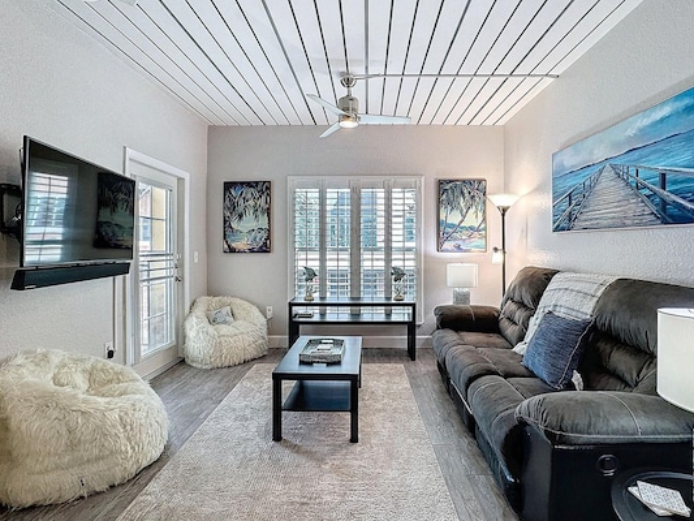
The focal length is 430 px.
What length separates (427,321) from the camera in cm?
507

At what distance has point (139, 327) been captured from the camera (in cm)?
386

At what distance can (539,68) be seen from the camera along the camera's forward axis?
329 cm

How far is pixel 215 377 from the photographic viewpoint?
4.10 meters

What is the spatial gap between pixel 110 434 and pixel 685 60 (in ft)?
11.3

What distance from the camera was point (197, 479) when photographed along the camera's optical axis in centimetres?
234

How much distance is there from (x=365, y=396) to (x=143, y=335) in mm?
2096

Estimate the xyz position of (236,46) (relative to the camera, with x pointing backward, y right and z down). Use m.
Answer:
(-2.95, -0.76, -1.49)

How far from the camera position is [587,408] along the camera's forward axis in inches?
62.4

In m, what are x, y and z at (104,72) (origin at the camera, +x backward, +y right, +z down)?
(-3.17, -1.77, -1.38)

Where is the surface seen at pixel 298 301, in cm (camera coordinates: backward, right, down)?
(-479, -53, 45)

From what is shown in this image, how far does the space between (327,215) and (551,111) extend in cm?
260

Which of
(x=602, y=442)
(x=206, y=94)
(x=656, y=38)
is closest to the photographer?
(x=602, y=442)

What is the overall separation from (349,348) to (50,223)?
207 cm

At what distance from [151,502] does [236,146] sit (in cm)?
391

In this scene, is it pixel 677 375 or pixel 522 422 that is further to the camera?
pixel 522 422

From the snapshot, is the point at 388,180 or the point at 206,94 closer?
the point at 206,94

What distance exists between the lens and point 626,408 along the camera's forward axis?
157 cm

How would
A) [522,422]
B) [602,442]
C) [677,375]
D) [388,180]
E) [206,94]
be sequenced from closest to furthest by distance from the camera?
[677,375]
[602,442]
[522,422]
[206,94]
[388,180]

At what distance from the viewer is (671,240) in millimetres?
2170

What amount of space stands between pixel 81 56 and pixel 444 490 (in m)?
3.49

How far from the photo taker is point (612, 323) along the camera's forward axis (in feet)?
7.28
